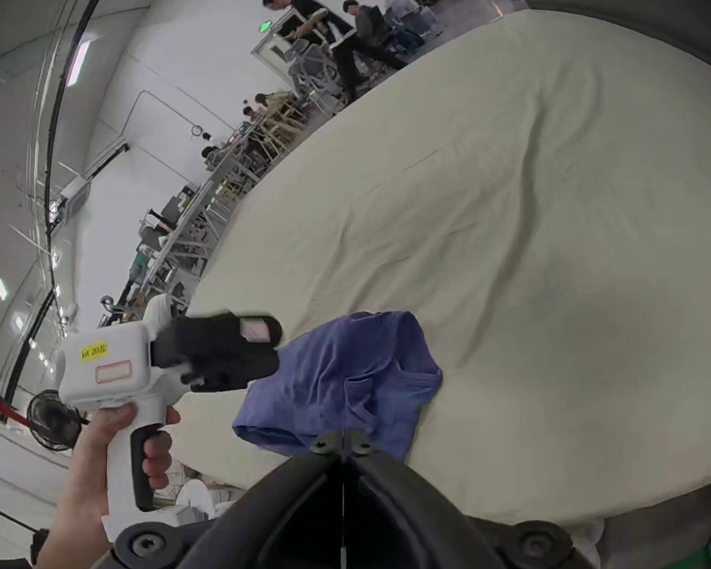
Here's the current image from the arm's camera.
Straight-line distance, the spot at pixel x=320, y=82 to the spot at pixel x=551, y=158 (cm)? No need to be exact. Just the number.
377

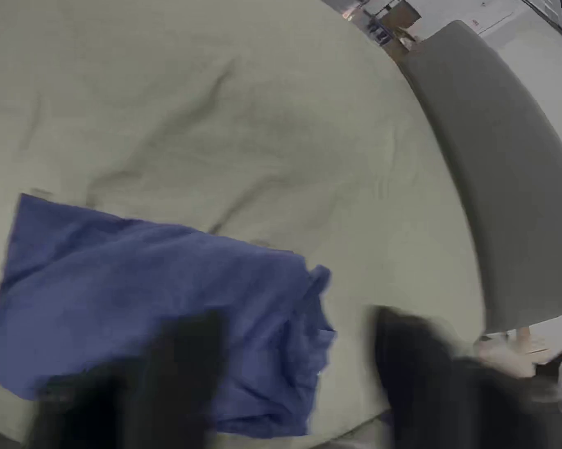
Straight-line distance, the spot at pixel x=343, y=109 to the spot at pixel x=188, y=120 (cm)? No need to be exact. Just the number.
32

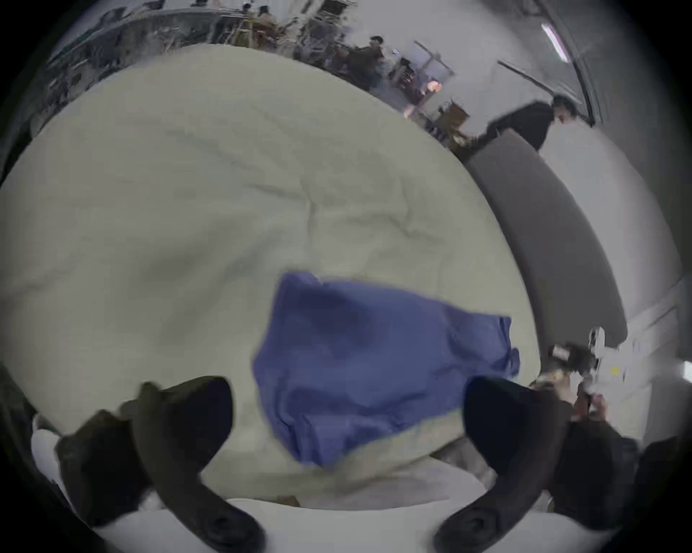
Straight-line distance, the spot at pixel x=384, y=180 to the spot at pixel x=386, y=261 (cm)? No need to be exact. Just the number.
21

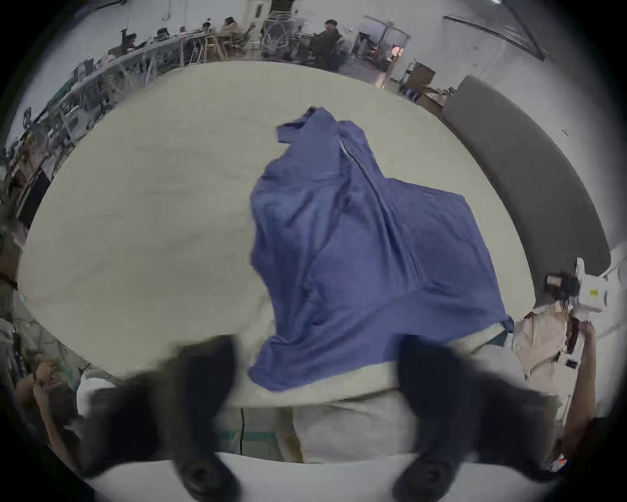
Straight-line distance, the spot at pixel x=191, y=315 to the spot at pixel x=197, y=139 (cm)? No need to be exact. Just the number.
35

